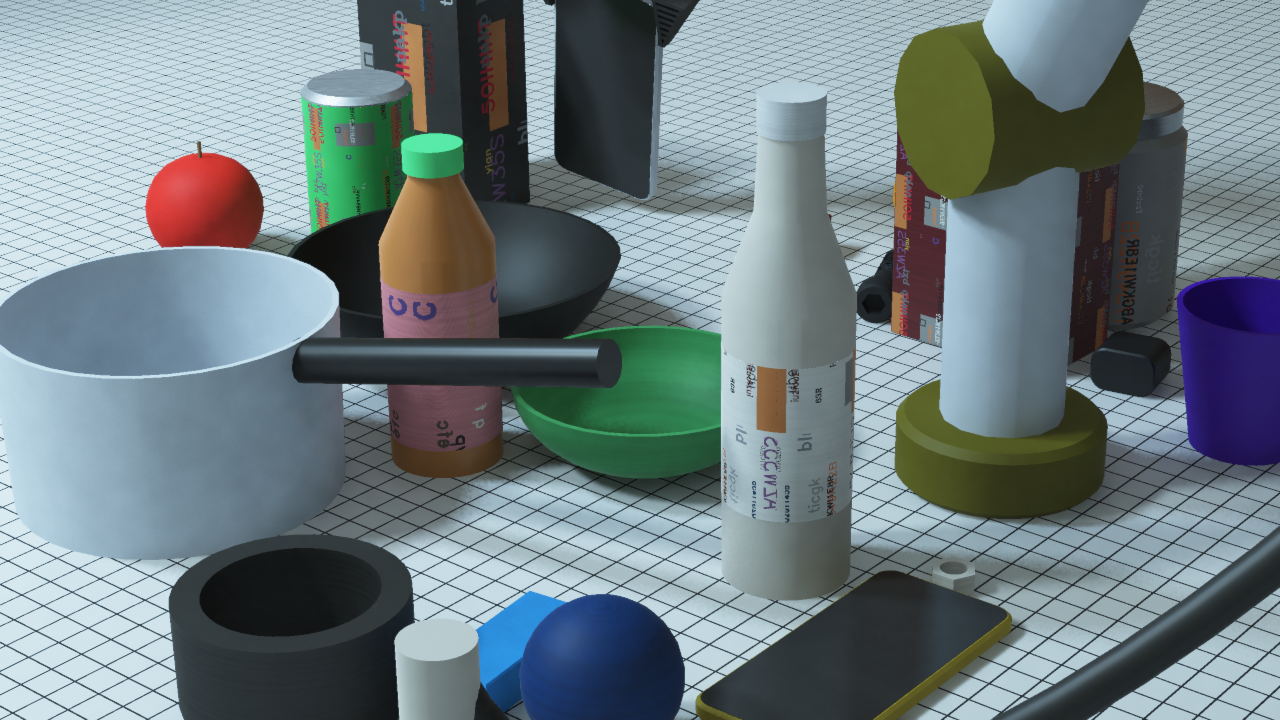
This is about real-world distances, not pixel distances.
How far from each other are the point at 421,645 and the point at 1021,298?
54.8 cm

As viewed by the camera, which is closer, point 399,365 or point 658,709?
point 658,709

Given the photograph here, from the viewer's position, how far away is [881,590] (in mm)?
1061

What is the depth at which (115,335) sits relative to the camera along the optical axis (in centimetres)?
123.2

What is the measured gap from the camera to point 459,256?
1.146 metres

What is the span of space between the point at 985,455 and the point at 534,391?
0.242 metres

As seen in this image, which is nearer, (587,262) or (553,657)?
(553,657)

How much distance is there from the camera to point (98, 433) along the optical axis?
1089 mm

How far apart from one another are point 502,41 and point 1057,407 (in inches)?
20.16

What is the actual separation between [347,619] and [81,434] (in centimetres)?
16.4

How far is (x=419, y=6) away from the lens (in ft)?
4.866

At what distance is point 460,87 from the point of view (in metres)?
1.484

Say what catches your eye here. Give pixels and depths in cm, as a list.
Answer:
- bowl (640, 402): 125.3 cm
- bottle (440, 302): 115.2 cm

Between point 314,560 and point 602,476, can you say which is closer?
point 314,560

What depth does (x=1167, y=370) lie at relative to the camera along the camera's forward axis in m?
1.279

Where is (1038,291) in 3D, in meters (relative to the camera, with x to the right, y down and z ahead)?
(0.189, -0.032, 1.115)

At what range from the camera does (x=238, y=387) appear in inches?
42.98

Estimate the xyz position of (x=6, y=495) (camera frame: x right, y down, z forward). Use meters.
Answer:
(-0.317, 0.068, 1.179)
